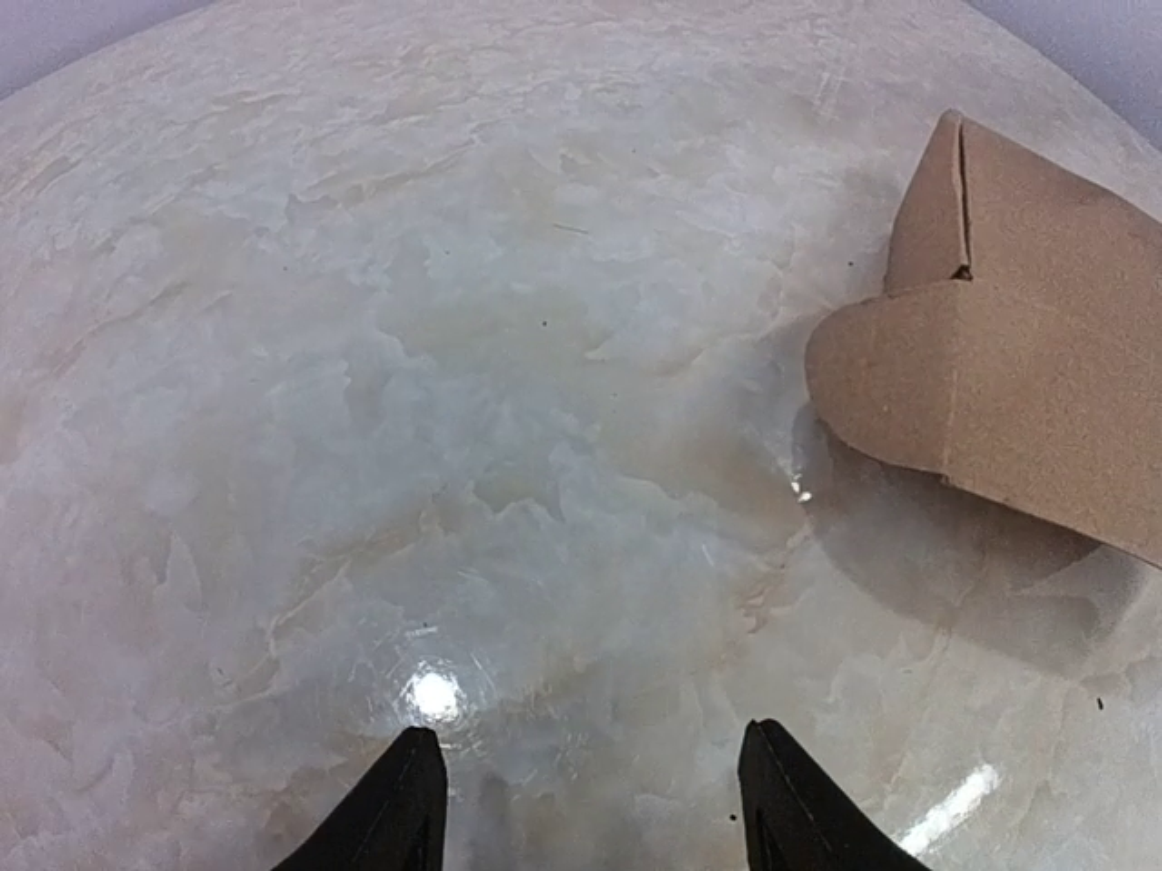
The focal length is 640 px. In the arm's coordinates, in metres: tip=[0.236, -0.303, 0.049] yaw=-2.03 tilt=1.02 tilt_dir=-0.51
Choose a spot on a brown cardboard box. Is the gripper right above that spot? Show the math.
Brown cardboard box: pixel (1003, 372)
Going straight down, the gripper lands at: (576, 766)
Offset right in the picture ≈ 0.087 m
Offset up in the picture ≈ 0.063 m
Picture right, in the arm's axes = (cos(yaw), sin(yaw)) = (cos(-2.03), sin(-2.03)) = (-0.443, -0.896)
Picture up, in the arm's axes = (-sin(yaw), cos(yaw)) = (0.896, -0.443)
Move = offset right · picture right + offset up · picture up = 0.087 · (-0.443, -0.896) + 0.063 · (0.896, -0.443) = (0.018, -0.106) m
Target = tip + move = (0.236, -0.303) + (0.018, -0.106) = (0.254, -0.409) m
Length of the move = √(0.018² + (-0.106)²) = 0.108 m
Lined up (within 0.02 m)? 0.108 ≥ 0.02, so no
